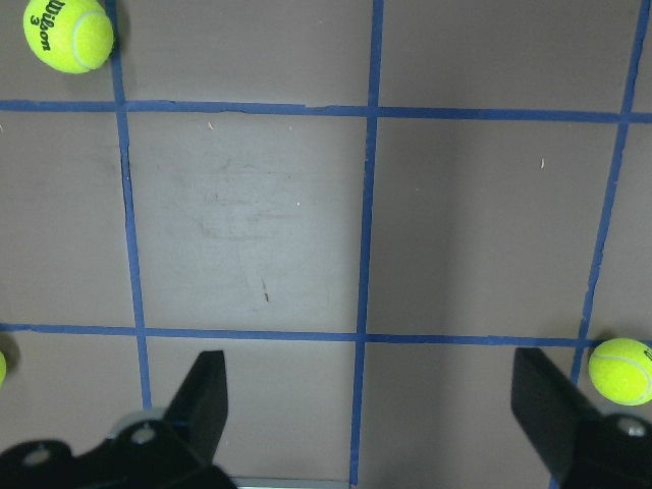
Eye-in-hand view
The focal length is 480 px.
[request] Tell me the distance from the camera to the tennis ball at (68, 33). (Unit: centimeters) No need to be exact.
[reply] 37
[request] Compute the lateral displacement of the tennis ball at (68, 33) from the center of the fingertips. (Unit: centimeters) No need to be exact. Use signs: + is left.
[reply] +23
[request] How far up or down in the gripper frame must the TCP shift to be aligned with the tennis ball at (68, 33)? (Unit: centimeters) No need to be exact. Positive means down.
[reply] -16
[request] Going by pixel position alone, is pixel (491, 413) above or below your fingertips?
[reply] below
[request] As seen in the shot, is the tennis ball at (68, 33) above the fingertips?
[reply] yes
